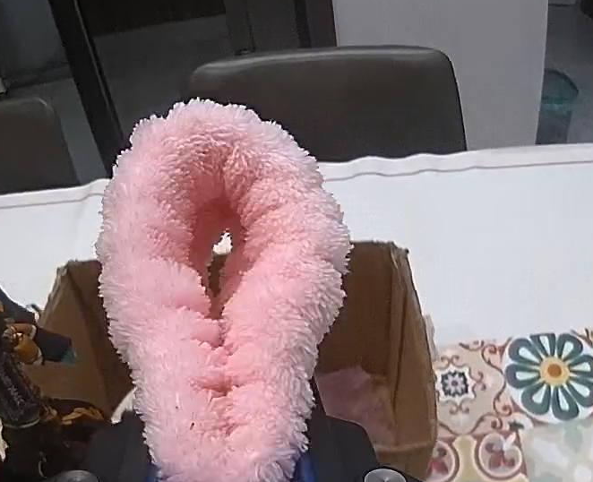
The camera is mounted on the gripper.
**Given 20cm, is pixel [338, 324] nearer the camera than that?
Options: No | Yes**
No

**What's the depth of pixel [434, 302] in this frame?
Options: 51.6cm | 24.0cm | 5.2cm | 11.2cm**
51.6cm

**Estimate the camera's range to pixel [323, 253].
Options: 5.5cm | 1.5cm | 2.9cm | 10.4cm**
10.4cm

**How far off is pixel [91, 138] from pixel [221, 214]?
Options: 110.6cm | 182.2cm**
182.2cm

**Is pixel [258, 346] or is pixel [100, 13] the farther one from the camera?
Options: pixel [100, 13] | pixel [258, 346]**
pixel [100, 13]

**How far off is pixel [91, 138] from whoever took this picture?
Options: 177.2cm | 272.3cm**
177.2cm

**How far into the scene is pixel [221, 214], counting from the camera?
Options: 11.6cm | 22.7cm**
11.6cm

